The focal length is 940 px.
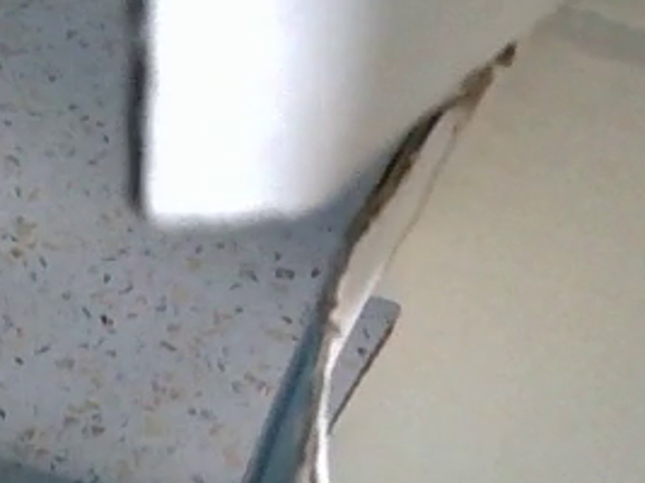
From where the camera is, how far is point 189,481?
0.18 meters

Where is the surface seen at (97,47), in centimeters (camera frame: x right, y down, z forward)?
(-5.9, -5.1, 24.5)

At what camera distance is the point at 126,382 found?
0.19 meters

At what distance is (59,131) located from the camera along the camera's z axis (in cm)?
22.3

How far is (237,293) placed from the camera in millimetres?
212

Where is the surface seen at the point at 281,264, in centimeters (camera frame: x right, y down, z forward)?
(-1.0, 0.5, 22.1)

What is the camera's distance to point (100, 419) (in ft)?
0.60

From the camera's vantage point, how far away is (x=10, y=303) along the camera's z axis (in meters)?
0.19

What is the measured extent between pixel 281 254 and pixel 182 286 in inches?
1.06

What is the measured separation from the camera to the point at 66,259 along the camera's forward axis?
0.20m

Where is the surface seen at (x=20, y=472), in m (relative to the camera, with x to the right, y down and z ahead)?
(-0.057, 0.043, 0.171)

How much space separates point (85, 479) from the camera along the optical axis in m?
0.17

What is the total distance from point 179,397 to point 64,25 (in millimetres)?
111

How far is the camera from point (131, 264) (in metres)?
0.21
